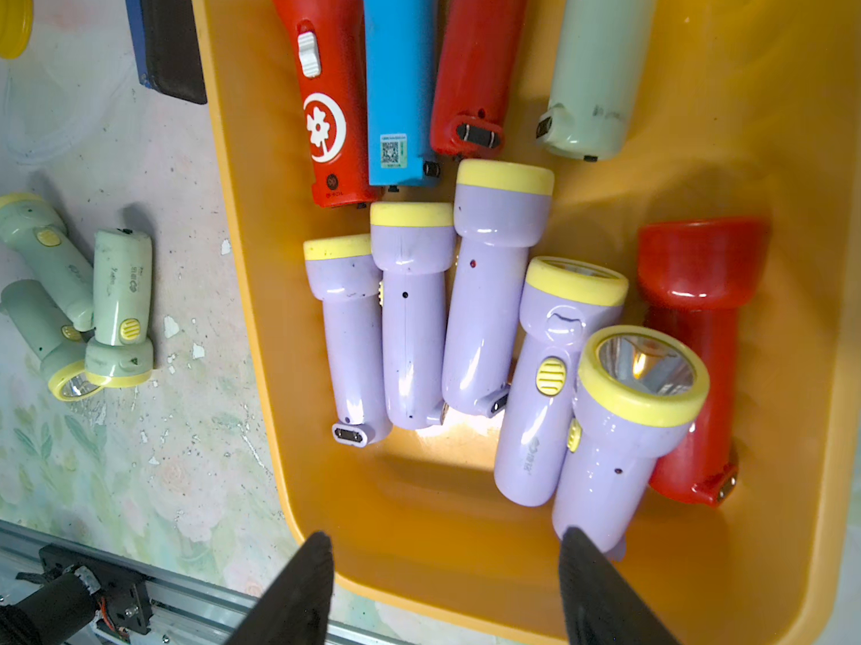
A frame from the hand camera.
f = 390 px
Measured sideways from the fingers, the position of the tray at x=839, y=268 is 126 mm right.
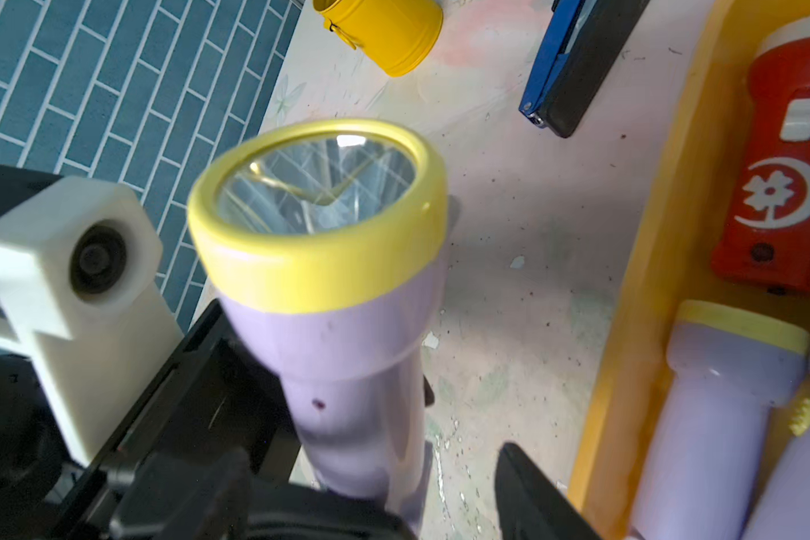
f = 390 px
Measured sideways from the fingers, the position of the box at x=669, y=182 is 140 mm right.
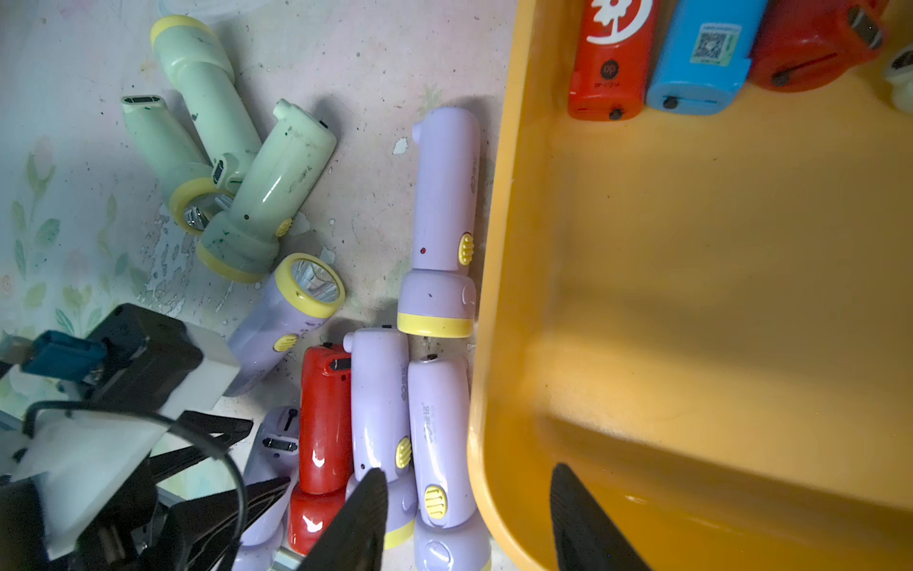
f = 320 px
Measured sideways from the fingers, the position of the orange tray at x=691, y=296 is 120 mm right.
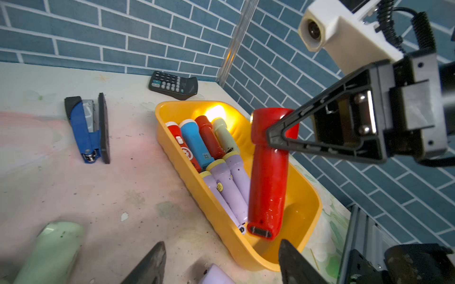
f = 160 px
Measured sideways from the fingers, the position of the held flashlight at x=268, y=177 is 43 mm right.
